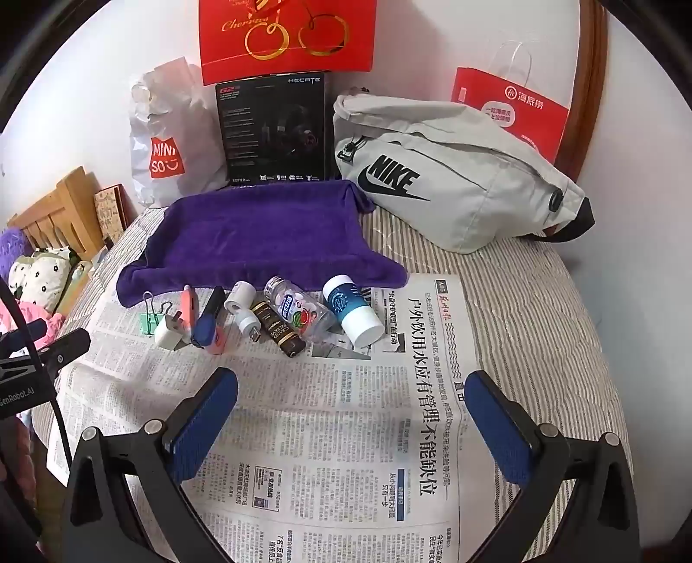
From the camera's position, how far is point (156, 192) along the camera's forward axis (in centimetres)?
41.5

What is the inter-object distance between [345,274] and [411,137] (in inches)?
9.49

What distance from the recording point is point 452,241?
1.177 feet

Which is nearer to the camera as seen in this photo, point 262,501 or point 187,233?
point 262,501

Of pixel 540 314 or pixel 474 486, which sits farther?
pixel 540 314

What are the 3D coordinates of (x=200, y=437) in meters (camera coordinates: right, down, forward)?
(-0.051, 0.048, 0.069)

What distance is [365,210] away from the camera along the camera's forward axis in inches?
16.87

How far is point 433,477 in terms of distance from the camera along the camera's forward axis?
181 millimetres

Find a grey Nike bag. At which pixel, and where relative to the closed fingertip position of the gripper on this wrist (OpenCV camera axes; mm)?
(454,182), offset (132, -181, 176)

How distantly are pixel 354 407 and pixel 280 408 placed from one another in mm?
65

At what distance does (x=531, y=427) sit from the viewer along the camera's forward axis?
6.3cm

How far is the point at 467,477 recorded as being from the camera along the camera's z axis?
17.8cm

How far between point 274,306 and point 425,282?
183 mm

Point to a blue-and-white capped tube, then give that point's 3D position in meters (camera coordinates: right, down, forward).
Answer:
(353, 313), at (0.001, 0.018, 0.256)

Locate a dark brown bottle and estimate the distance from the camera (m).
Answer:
(279, 331), 0.265 m

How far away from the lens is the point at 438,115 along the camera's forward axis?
321mm

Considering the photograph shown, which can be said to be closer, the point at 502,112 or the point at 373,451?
the point at 373,451

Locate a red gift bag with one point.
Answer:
(285, 34)

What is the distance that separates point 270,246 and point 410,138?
266 millimetres

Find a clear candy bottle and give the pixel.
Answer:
(299, 313)

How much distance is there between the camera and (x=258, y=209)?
0.424m

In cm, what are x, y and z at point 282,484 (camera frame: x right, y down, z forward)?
(-5.6, 15.5, 17.1)
